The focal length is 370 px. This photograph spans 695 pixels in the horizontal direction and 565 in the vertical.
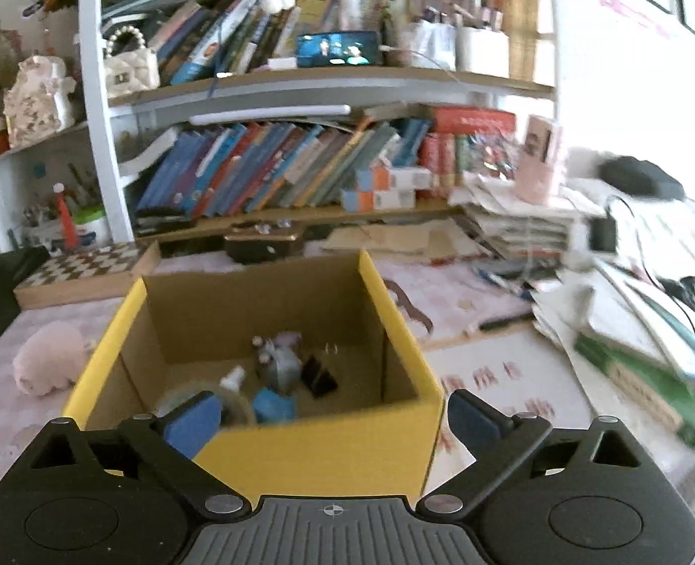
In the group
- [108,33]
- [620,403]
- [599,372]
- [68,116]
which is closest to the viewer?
[620,403]

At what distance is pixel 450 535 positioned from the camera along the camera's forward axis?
1.74 inches

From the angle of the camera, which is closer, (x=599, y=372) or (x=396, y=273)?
(x=599, y=372)

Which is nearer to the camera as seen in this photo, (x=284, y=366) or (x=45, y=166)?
(x=284, y=366)

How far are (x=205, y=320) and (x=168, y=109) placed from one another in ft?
2.210

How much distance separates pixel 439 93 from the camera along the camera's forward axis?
0.855 metres

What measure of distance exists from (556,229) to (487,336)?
11.76 inches

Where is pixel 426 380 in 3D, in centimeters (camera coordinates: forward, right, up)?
(21.1, 4.6, -5.7)

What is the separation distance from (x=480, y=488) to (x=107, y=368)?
0.927 feet

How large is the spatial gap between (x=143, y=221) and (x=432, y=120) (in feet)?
2.134

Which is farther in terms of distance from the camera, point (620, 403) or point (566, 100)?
point (566, 100)

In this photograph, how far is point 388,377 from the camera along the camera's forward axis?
11.99 inches

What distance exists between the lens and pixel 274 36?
60.7 centimetres

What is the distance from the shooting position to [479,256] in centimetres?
61.7

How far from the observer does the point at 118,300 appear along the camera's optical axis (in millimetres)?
534

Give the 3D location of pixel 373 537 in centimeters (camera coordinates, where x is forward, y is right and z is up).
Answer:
(4.5, 0.4, -3.6)

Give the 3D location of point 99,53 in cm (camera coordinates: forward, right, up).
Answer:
(47.3, -44.2, 42.7)

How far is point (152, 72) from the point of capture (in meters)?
0.541

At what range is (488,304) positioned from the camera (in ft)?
1.617

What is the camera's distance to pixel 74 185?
771mm

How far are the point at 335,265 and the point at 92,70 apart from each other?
0.592m

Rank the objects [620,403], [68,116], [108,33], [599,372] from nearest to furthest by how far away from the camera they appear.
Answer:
[620,403]
[599,372]
[108,33]
[68,116]

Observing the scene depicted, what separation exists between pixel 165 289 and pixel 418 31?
1.964ft
